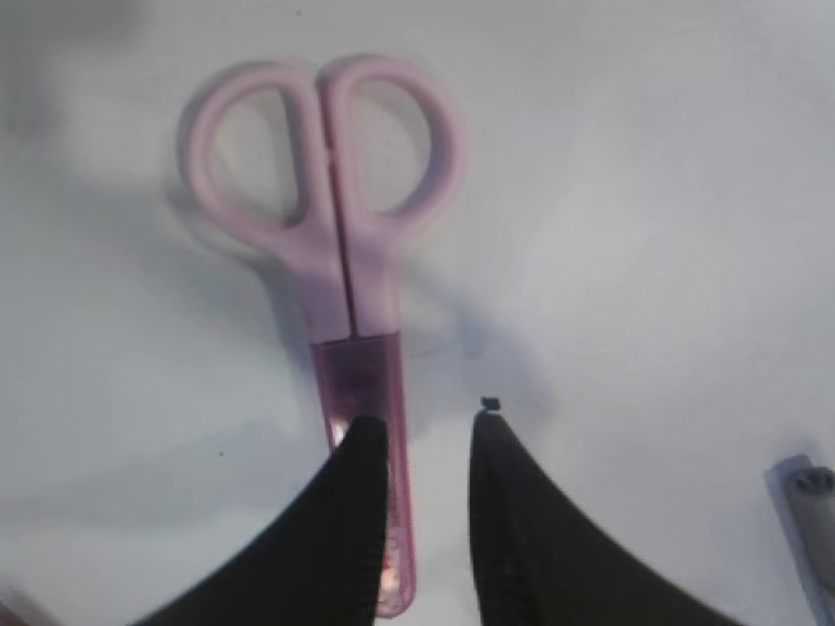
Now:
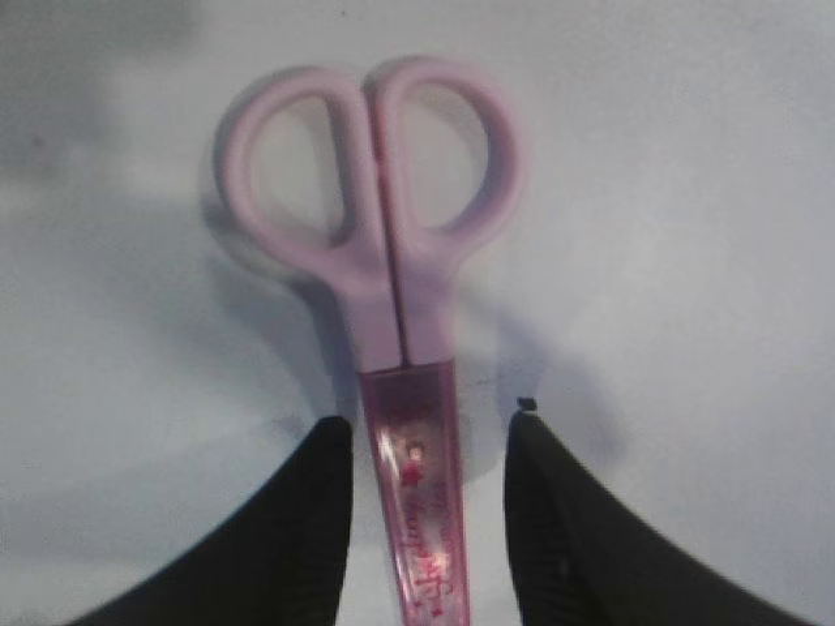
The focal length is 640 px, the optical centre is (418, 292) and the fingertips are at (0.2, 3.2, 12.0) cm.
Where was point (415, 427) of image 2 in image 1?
[363, 394]
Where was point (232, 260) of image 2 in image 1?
[194, 240]
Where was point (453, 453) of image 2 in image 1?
[399, 416]
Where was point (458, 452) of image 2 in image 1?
[403, 416]
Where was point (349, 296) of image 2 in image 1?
[302, 273]
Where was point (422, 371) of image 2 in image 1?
[368, 342]
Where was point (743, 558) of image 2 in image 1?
[659, 519]
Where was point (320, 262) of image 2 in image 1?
[276, 241]
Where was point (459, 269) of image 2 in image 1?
[404, 249]
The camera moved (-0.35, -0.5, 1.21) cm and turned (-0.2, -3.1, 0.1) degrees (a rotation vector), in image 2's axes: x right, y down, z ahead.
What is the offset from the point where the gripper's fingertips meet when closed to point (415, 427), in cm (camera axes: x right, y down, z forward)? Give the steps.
Match in image 1: (363, 394)
Lens distortion: small
Corrected for the turn = (363, 394) rotated by (0.2, 3.1, -0.1) degrees = (398, 391)
Disparity in y = 391 − 427 = -36 px
Pixels from centre = 391 − 292 = 99 px
Depth = (focal length × move down − pixels from centre × move ahead) ÷ disparity = (640 × (-0.5) − 99 × 1.21) ÷ (-36) = (-320 − 119.79) ÷ (-36) = -439.79 ÷ (-36) = 12.2 cm
Right of the camera = (x − centre x) × depth ÷ focal length = (415 − 418) × 12.2 ÷ 640 = -0.1 cm
Down from the camera = (y − centre y) × depth ÷ focal length = (427 − 292) × 12.2 ÷ 640 = 2.6 cm
Offset = (right, down, depth) − fingertips = (-0.1, 2.6, 12.2) − (0.2, 3.2, 12.0) = (-0.3, -0.6, 0.2) cm
Is that point where the fingertips would close? yes
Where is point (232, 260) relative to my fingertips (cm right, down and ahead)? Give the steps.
Match in image 1: (194, 240)
Lens distortion: small
Corrected for the turn = (194, 240) rotated by (0.2, 3.1, -0.1) degrees = (232, 239)
Disparity in y = 239 − 260 = -21 px
Pixels from centre = 239 − 292 = -53 px
Depth = (focal length × move down − pixels from centre × move ahead) ÷ disparity = (640 × (-0.5) − (-53) × 1.21) ÷ (-21) = (-320 − (-64.13)) ÷ (-21) = -255.87 ÷ (-21) = 12.2 cm
Right of the camera = (x − centre x) × depth ÷ focal length = (232 − 418) × 12.2 ÷ 640 = -3.5 cm
Down from the camera = (y − centre y) × depth ÷ focal length = (260 − 292) × 12.2 ÷ 640 = -0.6 cm
Offset = (right, down, depth) − fingertips = (-3.5, -0.6, 12.2) − (0.2, 3.2, 12.0) = (-3.7, -3.8, 0.2) cm
Is that point where the fingertips would close? no
